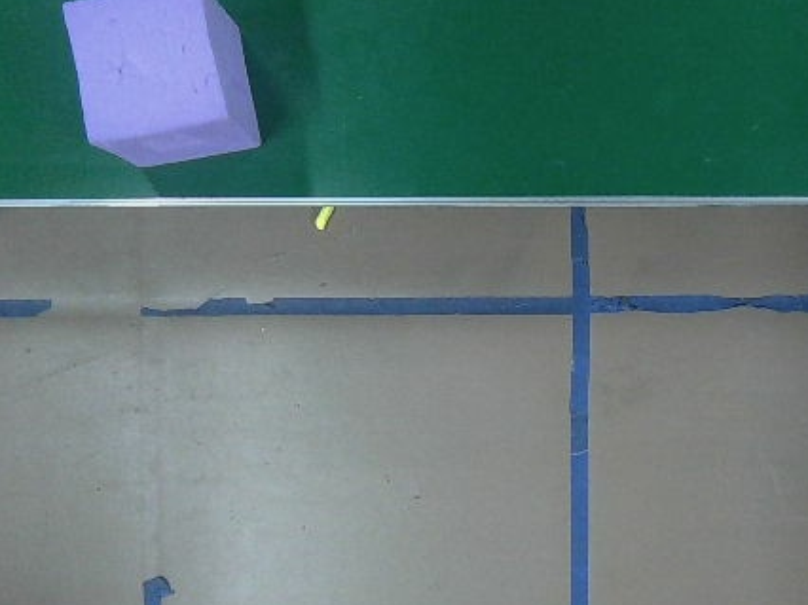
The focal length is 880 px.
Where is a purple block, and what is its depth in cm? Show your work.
Location: (165, 97)
Endpoints: (80, 90), (244, 59)
Span in pixels = √((244 - 80)² + (90 - 59)²) = 167 px
Real span ≈ 7.2 cm
Depth = focal length · real span / span in pixels = 880 · 7.2 / 167 = 37.9 cm
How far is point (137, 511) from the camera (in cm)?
50.6
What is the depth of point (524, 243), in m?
0.498
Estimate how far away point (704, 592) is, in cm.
50.8
